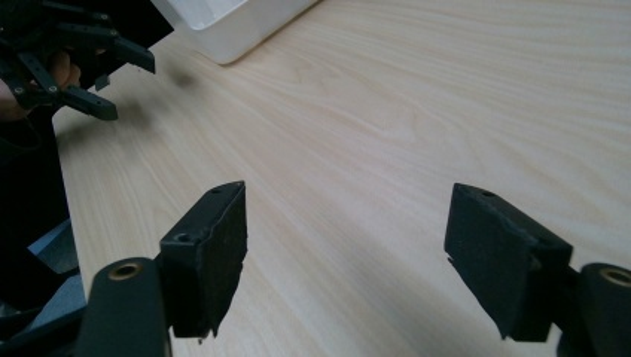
Query: Can you tell how far the spot at (551, 45) is from the camera? I need it in centimeters.
Result: 22.3 cm
Query: What margin of depth does the spot at (344, 34) have over the spot at (587, 125)? I need it in centimeters.
Result: 15.1 cm
Query: How far does the spot at (268, 84) lie from the point of view of this shot? I need it in centimeters.
Result: 31.9 cm
Query: If I'm looking through this camera, how far away is the spot at (180, 211)? I need it in centimeters.
Result: 24.7 cm
Query: Tell me how far into the scene the spot at (131, 45) sits, measured from the camera. I need it in centimeters.
Result: 33.0 cm
Query: How far away does the spot at (271, 253) sit from the point where this was shot? I need it in centimeters.
Result: 19.6 cm
Query: Can you estimate how far the spot at (268, 84) is from the spot at (587, 125)? I need it in centimeters.
Result: 25.0 cm
Query: Q: distance between the spot at (131, 45) and the spot at (180, 211)? I need it in centimeters.
Result: 20.1 cm
